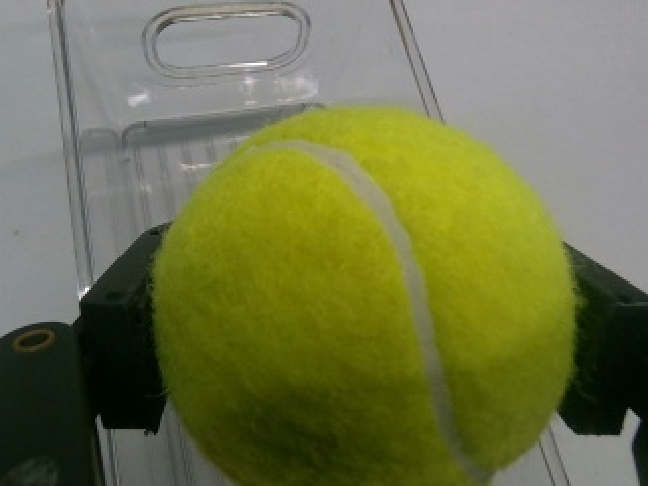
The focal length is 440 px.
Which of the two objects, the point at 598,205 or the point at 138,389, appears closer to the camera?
the point at 138,389

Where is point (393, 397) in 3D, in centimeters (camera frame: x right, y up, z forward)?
(0.7, -1.5, 4.3)

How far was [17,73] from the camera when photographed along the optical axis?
0.617 feet

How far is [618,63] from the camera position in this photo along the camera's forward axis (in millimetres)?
257

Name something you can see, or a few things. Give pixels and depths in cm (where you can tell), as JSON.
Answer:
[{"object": "yellow-green tennis ball", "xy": [363, 304], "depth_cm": 4.2}, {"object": "clear plastic tray", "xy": [110, 152]}, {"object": "oval handle cut-out", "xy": [227, 37], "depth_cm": 20.9}]

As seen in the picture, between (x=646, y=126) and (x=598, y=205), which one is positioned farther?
(x=646, y=126)

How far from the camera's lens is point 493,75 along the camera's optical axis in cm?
23.7

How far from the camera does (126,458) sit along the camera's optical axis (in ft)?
0.513

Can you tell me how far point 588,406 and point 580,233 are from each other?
0.543 ft

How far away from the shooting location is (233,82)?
0.662ft

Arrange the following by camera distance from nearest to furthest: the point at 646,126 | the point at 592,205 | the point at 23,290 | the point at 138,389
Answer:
1. the point at 138,389
2. the point at 23,290
3. the point at 592,205
4. the point at 646,126

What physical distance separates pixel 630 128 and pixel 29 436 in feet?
0.959

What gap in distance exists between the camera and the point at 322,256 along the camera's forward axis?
0.138ft

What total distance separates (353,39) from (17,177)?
171 millimetres

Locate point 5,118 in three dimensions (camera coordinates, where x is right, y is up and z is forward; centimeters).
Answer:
(-13.9, 5.4, 18.1)

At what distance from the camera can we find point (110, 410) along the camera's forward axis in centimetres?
7.4

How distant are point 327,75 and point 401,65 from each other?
4.1 centimetres

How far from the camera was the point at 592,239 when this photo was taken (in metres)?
0.221
